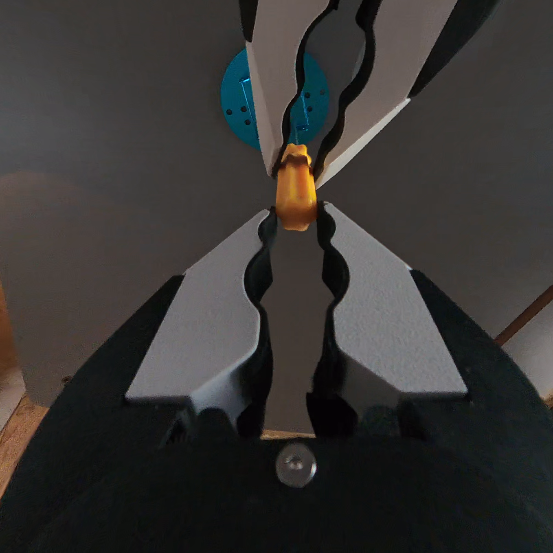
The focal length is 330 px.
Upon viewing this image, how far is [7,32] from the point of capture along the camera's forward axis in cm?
21.0

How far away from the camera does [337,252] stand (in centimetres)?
10.1

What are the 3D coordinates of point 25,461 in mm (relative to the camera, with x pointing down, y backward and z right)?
(29, -63, -41)

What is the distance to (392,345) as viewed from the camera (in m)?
0.074

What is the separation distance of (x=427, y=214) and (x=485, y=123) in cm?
9.2

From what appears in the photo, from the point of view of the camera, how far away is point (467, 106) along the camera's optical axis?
0.761ft

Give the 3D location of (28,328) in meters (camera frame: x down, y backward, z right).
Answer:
(0.053, -0.416, -0.282)

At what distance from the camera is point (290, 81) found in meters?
0.123

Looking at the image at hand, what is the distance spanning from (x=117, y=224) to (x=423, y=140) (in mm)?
283

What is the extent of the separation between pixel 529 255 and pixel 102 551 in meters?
0.418

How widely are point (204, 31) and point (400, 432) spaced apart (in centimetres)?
25.0

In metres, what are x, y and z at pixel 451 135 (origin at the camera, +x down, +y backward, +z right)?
(-0.119, -0.248, 0.147)

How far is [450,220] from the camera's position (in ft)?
1.002

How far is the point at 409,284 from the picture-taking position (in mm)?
88

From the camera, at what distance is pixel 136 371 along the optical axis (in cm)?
7.4

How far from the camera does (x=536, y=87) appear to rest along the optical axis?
0.220 metres

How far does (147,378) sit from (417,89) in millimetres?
134

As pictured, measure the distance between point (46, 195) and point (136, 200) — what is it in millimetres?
74
